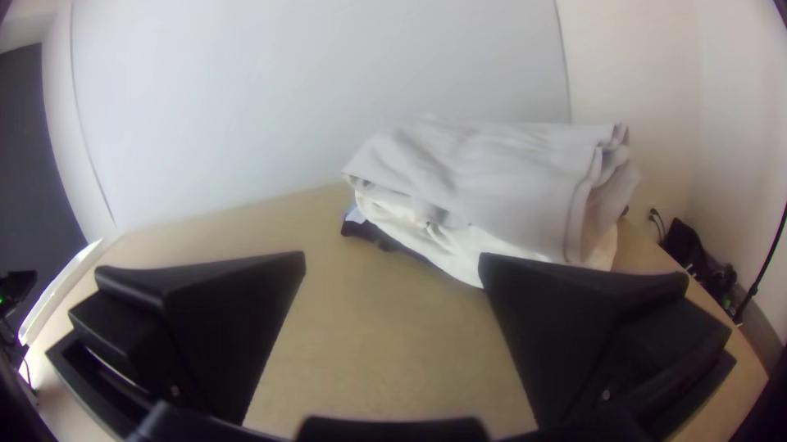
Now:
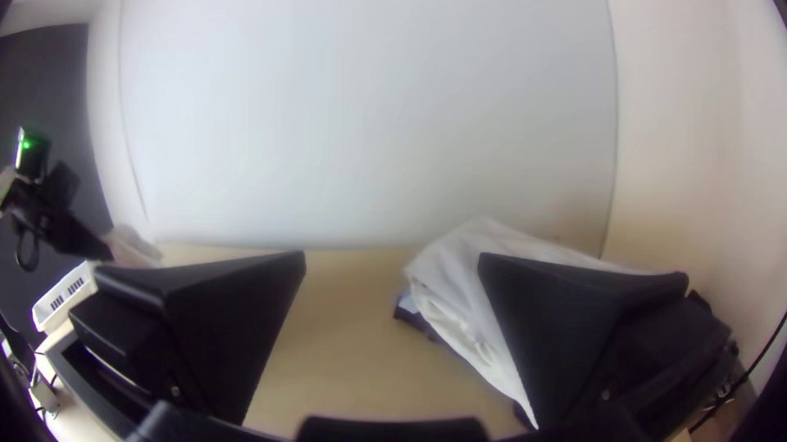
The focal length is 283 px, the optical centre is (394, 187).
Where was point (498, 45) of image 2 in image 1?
out of view
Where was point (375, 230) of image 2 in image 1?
[328, 177]
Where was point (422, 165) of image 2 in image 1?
[366, 101]
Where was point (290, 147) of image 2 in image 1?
[236, 107]
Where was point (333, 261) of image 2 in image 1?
[283, 203]
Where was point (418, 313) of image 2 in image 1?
[366, 221]
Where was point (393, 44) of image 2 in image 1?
out of view
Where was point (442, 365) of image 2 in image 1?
[398, 271]
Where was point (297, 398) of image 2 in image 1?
hidden
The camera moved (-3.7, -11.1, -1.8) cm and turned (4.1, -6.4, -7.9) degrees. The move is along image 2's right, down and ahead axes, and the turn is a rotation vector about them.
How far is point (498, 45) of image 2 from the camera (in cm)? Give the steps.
Same point in image 1: out of view, so can't triangulate
Depth ≈ 57.9 cm
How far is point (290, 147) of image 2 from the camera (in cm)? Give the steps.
Same point in image 1: (236, 107)
Lens distortion: too large to triangulate
Depth ≈ 72.8 cm
